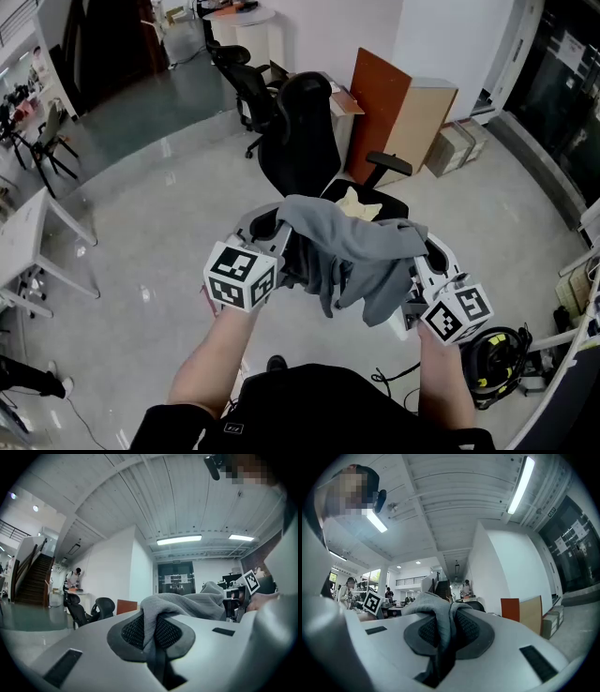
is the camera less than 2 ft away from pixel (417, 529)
No
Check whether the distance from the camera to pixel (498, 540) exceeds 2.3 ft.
Yes
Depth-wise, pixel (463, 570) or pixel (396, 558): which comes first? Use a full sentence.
From the camera's viewpoint, the closer of pixel (463, 570) and pixel (396, 558) is pixel (396, 558).
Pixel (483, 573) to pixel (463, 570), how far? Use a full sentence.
Measured in 3D, the distance from pixel (483, 573) to pixel (463, 570) is 10.5 ft.
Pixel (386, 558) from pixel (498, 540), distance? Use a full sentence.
distance from pixel (386, 558) to pixel (498, 540) is roughly 12.1 ft
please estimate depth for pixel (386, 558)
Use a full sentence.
Pixel (386, 558) lies at roughly 7.2 ft from the camera.
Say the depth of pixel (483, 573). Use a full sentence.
From the viewpoint of this photo, pixel (483, 573) is 6.0 ft away.
